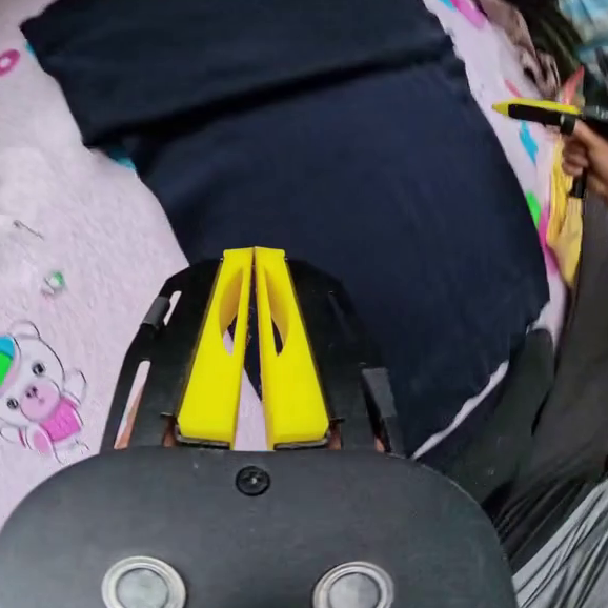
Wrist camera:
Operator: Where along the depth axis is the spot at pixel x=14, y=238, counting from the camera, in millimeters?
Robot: The camera is 210 mm from the spot at pixel x=14, y=238.
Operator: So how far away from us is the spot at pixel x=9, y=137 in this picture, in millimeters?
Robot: Estimated at 190 mm.
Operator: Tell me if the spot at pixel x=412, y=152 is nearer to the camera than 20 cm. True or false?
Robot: False
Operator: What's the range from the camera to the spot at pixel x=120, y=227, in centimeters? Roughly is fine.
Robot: It's 26 cm away.
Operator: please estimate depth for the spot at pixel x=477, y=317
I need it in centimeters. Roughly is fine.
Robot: That's 42 cm.
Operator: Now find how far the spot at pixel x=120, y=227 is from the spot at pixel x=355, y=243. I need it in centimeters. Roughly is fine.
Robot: Around 26 cm, point to point.
